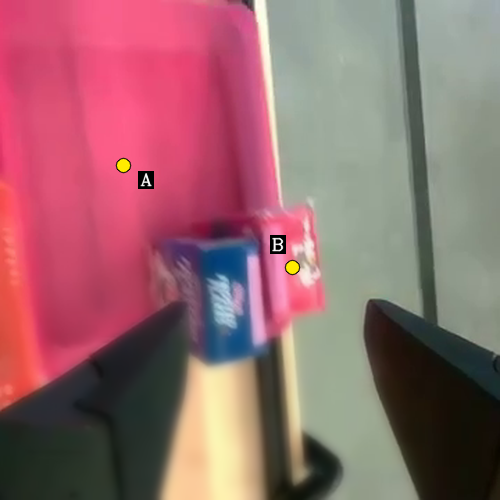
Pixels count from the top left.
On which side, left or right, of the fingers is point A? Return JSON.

{"result": "left"}

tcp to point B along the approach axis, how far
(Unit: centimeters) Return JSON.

{"result_cm": 16.8}

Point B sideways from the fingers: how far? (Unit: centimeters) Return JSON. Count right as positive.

{"right_cm": 1.8}

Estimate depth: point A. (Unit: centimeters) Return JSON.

{"result_cm": 36.5}

